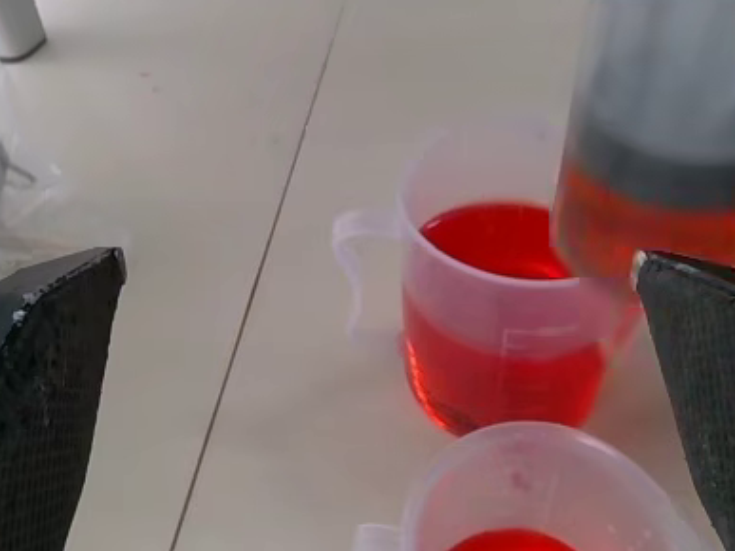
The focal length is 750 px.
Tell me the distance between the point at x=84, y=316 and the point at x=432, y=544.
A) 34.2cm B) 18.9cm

B

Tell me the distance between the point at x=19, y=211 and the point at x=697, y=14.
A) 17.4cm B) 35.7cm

B

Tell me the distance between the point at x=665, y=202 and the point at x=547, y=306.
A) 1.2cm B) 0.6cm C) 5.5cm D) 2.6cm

C

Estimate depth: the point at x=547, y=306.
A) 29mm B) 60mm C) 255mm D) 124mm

C

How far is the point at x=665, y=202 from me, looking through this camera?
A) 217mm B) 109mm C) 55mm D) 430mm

A

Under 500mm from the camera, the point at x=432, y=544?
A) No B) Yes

B

